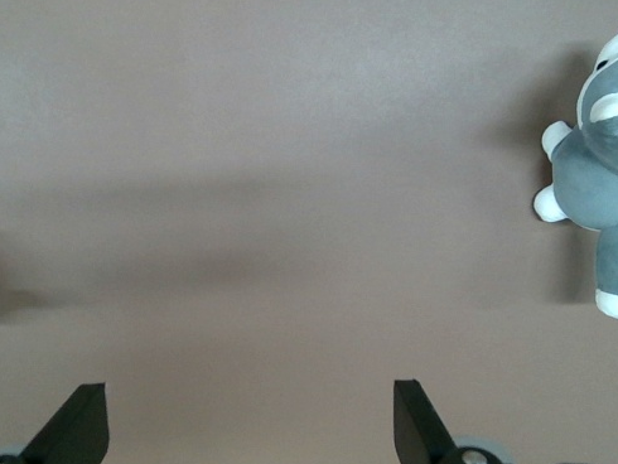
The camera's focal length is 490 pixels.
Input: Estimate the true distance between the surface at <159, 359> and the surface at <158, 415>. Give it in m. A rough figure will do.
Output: about 0.08 m
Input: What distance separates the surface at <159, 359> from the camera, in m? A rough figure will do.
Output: about 0.61 m
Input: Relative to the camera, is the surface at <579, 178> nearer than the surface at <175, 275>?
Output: yes
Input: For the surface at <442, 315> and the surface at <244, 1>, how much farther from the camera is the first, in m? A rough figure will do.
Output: about 0.08 m
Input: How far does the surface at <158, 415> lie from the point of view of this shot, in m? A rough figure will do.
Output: about 0.63 m
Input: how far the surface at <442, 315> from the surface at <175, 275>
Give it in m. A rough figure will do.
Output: about 0.33 m
